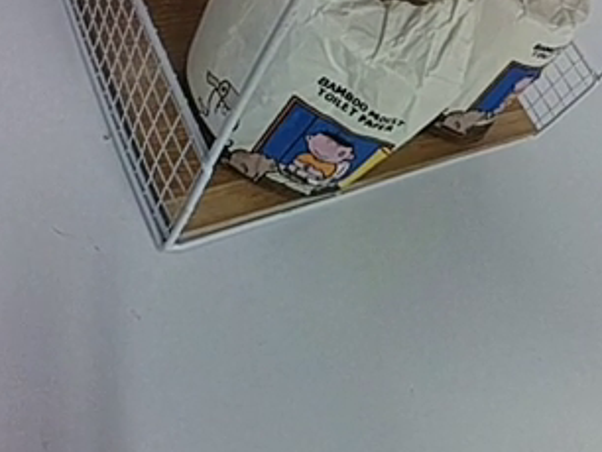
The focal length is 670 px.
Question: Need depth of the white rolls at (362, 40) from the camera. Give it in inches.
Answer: 10.3 inches

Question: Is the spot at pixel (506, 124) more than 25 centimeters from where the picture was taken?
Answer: yes

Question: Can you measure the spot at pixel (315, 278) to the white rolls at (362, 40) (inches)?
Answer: 5.6 inches

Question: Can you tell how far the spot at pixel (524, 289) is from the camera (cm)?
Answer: 41.3 centimeters

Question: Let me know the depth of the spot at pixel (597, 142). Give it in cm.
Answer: 52.2 centimeters

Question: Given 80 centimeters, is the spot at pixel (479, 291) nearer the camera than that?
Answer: yes

